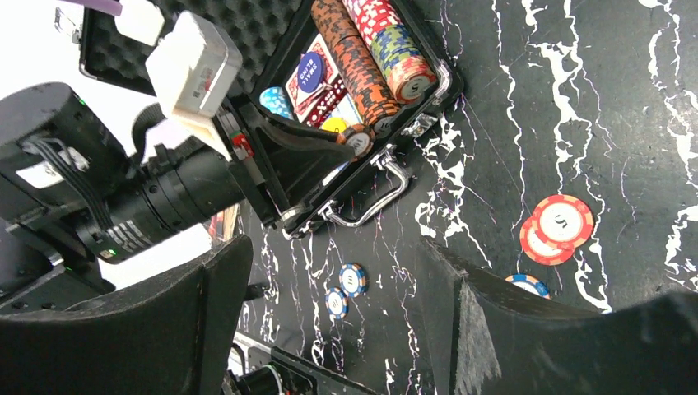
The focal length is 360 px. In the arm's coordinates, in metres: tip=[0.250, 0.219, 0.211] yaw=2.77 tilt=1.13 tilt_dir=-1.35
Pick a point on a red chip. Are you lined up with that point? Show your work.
Red chip: pixel (563, 218)
Spot straight below the gripper: (528, 219)
Error right in the picture ≈ 0.025 m
Error up in the picture ≈ 0.002 m
Picture right, in the arm's axes = (cos(yaw), sin(yaw)) = (cos(2.77), sin(2.77)) = (-0.932, 0.363)
Picture up, in the arm's axes = (-sin(yaw), cos(yaw)) = (-0.363, -0.932)
Move = error right · picture right + error up · picture up = 0.025 · (-0.932, 0.363) + 0.002 · (-0.363, -0.932) = (-0.024, 0.007) m
Goal = tip + move = (0.250, 0.219) + (-0.024, 0.007) = (0.226, 0.226) m
Distance to move = √((-0.024)² + 0.007²) = 0.025 m
Lined up (within 0.02 m)? 0.025 ≥ 0.02, so no
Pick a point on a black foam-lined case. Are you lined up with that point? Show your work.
Black foam-lined case: pixel (270, 28)
Spot straight below the gripper: (528, 219)
Error right in the picture ≈ -0.282 m
Error up in the picture ≈ 0.226 m
Picture right, in the arm's axes = (cos(yaw), sin(yaw)) = (cos(2.77), sin(2.77)) = (-0.932, 0.363)
Picture up, in the arm's axes = (-sin(yaw), cos(yaw)) = (-0.363, -0.932)
Move = error right · picture right + error up · picture up = -0.282 · (-0.932, 0.363) + 0.226 · (-0.363, -0.932) = (0.181, -0.313) m
Goal = tip + move = (0.250, 0.219) + (0.181, -0.313) = (0.431, -0.094) m
Distance to move = √(0.181² + (-0.313)²) = 0.362 m
Lined up (within 0.02 m)? 0.362 ≥ 0.02, so no
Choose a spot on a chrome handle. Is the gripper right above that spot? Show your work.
Chrome handle: pixel (383, 160)
Spot straight below the gripper: (528, 219)
Error right in the picture ≈ -0.124 m
Error up in the picture ≈ 0.054 m
Picture right, in the arm's axes = (cos(yaw), sin(yaw)) = (cos(2.77), sin(2.77)) = (-0.932, 0.363)
Picture up, in the arm's axes = (-sin(yaw), cos(yaw)) = (-0.363, -0.932)
Move = error right · picture right + error up · picture up = -0.124 · (-0.932, 0.363) + 0.054 · (-0.363, -0.932) = (0.096, -0.095) m
Goal = tip + move = (0.250, 0.219) + (0.096, -0.095) = (0.346, 0.124) m
Distance to move = √(0.096² + (-0.095)²) = 0.135 m
Lined up (within 0.02 m)? 0.135 ≥ 0.02, so no
